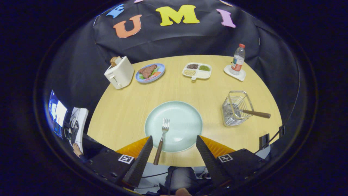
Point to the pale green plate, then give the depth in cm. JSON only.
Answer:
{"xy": [185, 120], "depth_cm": 30.3}

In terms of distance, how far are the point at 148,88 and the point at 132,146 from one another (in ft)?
1.315

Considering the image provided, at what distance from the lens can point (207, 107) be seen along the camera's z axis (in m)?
0.328

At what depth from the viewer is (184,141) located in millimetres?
252

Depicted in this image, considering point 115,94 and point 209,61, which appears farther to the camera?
point 209,61

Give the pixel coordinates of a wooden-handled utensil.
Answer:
[254,113]

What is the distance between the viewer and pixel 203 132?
27.2 cm

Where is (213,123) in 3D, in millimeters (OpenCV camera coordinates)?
(132, 96, 283)

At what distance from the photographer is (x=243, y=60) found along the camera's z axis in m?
0.315

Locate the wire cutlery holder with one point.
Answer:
(236, 108)

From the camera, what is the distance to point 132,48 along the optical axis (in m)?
0.665

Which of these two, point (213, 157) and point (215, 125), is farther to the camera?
point (215, 125)

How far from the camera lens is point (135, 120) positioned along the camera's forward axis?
0.341m

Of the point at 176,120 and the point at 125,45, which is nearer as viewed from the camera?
the point at 176,120

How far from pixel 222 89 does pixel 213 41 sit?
2.092 feet

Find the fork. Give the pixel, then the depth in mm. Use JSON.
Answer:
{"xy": [162, 139], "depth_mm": 259}

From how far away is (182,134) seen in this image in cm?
27.0

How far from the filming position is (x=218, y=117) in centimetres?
29.4

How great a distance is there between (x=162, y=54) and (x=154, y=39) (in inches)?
8.24

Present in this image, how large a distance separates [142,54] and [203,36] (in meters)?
0.638

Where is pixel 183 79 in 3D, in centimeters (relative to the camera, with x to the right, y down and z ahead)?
(3.9, -12.2, 45.6)
